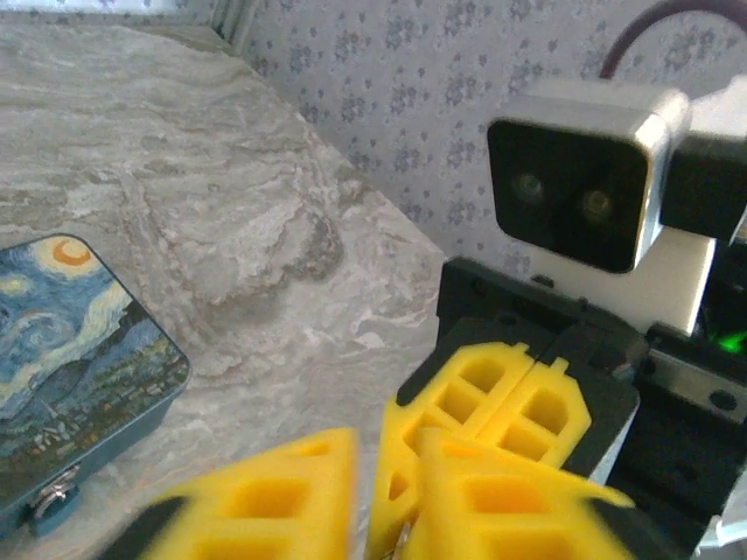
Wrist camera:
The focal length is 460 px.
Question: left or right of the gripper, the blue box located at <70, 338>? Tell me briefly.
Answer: Left, no doubt.

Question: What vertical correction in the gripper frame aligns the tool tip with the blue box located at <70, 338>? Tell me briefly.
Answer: It's 6.9cm down in the gripper's frame.

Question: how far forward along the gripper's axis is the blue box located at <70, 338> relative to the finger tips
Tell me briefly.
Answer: Roughly 14.6cm ahead of the tips.

